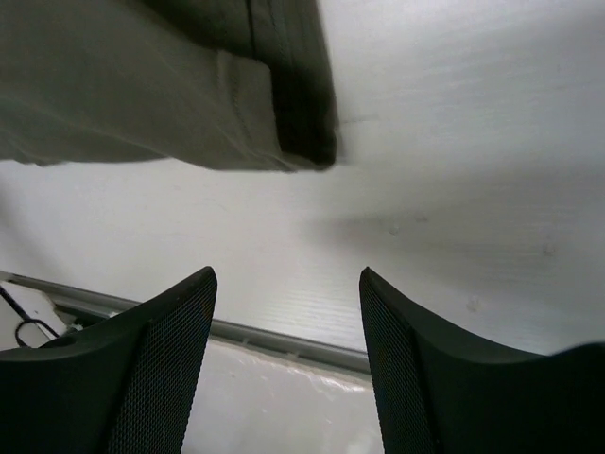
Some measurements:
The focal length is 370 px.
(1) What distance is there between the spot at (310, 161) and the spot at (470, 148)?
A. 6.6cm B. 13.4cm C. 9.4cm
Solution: A
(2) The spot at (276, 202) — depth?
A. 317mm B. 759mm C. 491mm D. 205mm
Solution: D
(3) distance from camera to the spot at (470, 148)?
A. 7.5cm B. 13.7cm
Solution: B
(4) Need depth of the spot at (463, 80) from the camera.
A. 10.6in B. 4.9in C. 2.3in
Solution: B
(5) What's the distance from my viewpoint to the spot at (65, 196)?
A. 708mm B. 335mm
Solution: B
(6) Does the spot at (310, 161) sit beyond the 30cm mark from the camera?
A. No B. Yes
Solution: A
